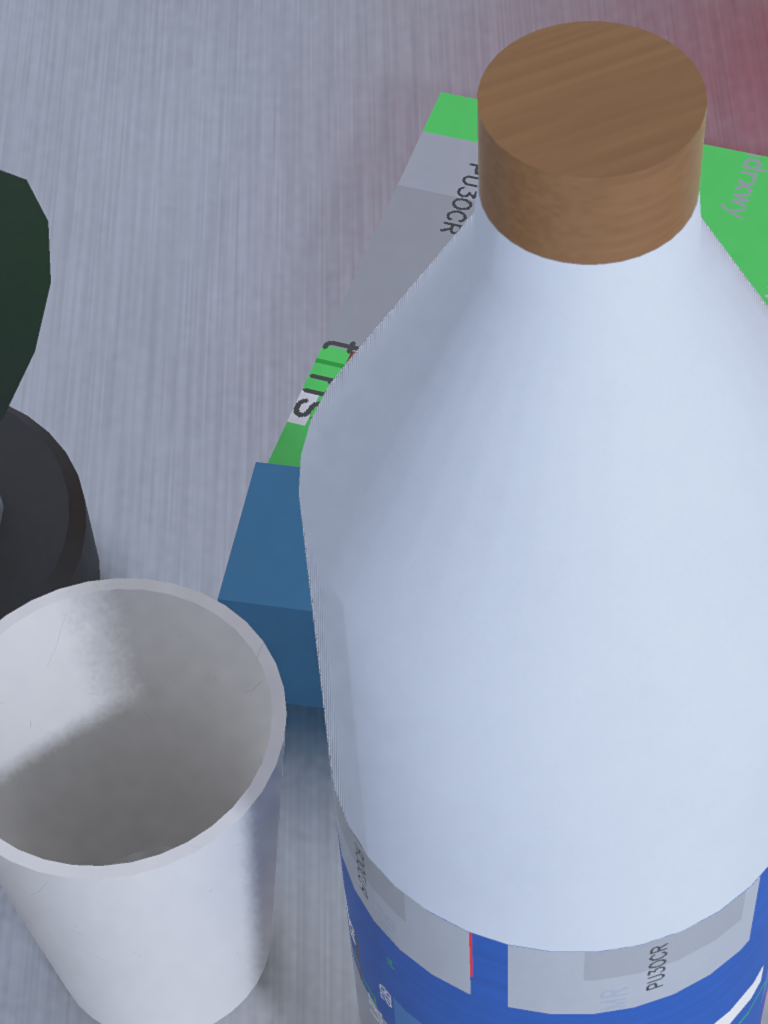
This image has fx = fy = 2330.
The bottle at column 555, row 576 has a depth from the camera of 33.1 cm.
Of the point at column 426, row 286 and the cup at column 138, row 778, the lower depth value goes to the point at column 426, row 286.
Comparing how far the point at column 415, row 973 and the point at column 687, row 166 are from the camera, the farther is the point at column 415, row 973.
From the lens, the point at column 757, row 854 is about 39.9 cm away.
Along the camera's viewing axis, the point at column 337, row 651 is 36.9 cm out.
